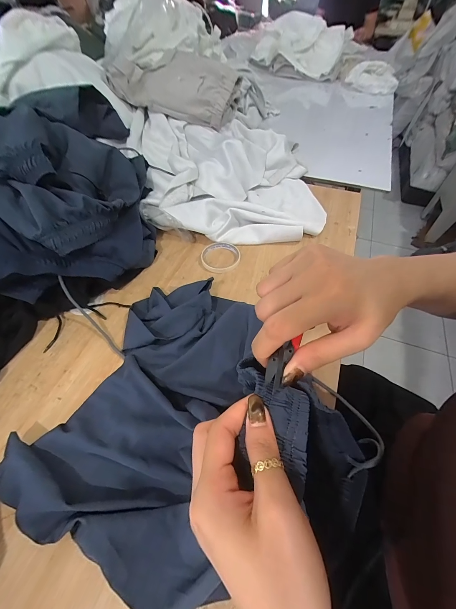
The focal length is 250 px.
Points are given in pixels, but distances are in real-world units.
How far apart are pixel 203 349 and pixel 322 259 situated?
27.5 cm

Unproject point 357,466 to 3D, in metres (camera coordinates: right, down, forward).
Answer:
(0.160, 0.200, 0.315)

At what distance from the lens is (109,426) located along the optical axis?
1.170 feet

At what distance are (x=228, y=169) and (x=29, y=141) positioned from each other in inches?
17.50

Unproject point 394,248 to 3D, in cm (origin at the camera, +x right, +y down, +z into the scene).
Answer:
(116.4, -38.9, 177.7)

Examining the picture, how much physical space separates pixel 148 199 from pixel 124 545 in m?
0.611

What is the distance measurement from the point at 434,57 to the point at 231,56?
183.4cm

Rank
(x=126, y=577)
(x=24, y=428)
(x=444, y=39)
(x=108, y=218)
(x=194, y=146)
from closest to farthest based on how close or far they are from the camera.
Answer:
(x=126, y=577)
(x=24, y=428)
(x=108, y=218)
(x=194, y=146)
(x=444, y=39)

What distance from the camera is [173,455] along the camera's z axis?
0.348m

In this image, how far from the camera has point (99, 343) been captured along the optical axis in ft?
1.513

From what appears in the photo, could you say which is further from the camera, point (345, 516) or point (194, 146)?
point (194, 146)

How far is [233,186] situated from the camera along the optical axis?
0.703 m

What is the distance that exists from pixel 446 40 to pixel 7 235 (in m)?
2.781

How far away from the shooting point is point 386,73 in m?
1.180

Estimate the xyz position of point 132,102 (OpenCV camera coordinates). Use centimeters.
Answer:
(-25.9, -54.7, 69.2)

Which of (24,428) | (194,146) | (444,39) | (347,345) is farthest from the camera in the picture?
(444,39)

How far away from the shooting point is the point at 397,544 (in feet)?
0.819

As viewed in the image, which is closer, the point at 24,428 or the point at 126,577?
the point at 126,577

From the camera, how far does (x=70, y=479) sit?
32.3 cm

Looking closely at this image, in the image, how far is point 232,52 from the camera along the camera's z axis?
110.0cm

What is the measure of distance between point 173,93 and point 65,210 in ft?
1.650

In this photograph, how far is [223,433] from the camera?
0.161m

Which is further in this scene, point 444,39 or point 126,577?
point 444,39
